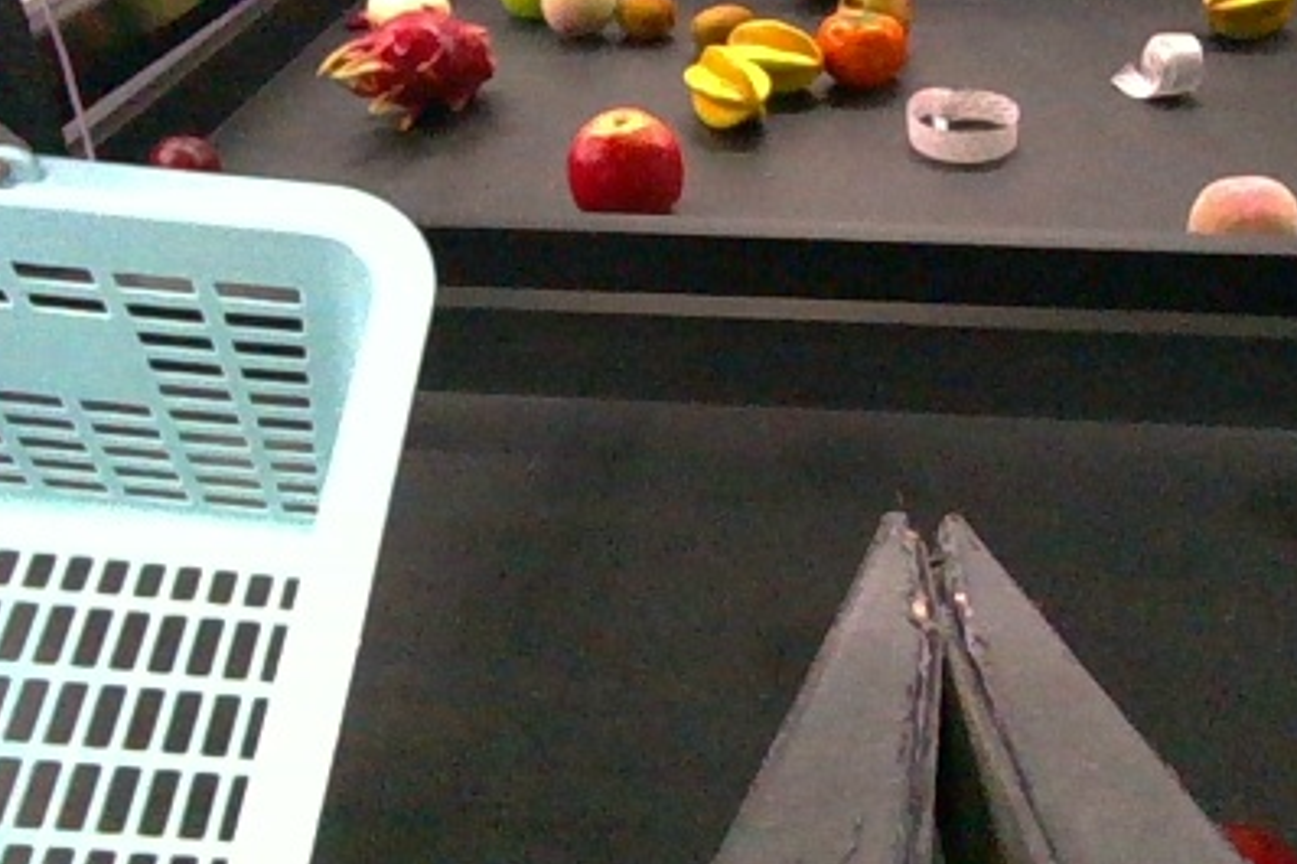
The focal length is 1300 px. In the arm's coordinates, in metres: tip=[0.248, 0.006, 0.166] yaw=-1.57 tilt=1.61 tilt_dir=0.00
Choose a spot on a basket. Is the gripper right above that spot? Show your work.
Basket: pixel (70, 275)
Spot straight below the gripper: below the picture
Error right in the picture ≈ -0.248 m
Error up in the picture ≈ 0.294 m
Picture right, in the arm's axes = (cos(yaw), sin(yaw)) = (cos(-1.57), sin(-1.57)) = (0.001, -1.000)
Picture up, in the arm's axes = (-sin(yaw), cos(yaw)) = (1.000, 0.001)
Move = error right × picture right + error up × picture up = -0.248 × (0.001, -1.000) + 0.294 × (1.000, 0.001) = (0.294, 0.248) m
New position = tip + move = (0.248, 0.006) + (0.294, 0.248) = (0.542, 0.254) m
Distance to move = √(0.294² + 0.248²) = 0.385 m
Lined up (within 0.02 m)? 0.385 ≥ 0.02, so no
